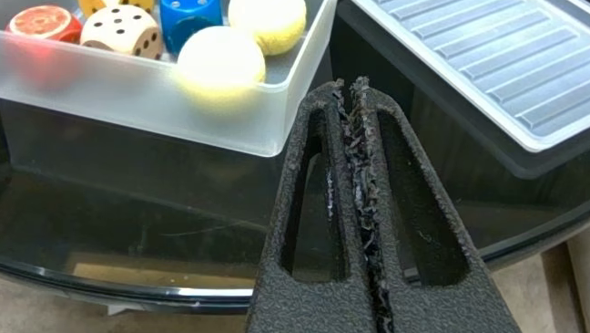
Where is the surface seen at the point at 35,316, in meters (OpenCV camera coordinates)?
(-0.338, 0.193, 0.789)

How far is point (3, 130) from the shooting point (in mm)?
438

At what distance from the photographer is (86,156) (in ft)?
1.38

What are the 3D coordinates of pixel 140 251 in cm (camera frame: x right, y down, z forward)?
(-9.5, 5.1, 37.0)

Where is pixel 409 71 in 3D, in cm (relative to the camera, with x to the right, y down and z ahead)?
(9.1, -7.7, 48.6)

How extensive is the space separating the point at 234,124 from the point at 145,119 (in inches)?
2.92

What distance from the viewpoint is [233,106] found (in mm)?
381

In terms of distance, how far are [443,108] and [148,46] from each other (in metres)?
0.23

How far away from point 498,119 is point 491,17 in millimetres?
141

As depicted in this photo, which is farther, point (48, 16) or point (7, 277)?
point (48, 16)

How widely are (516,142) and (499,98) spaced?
4.4cm

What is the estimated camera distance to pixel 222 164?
1.366 feet

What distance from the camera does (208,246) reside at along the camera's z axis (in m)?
0.37

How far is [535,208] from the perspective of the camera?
39.5 centimetres

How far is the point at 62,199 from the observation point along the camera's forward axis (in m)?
0.40

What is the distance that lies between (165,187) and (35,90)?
130 mm

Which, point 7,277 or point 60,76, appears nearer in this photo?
point 7,277

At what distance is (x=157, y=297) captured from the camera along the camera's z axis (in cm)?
35.2

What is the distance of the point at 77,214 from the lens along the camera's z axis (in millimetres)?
388

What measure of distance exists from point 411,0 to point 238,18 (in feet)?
0.60
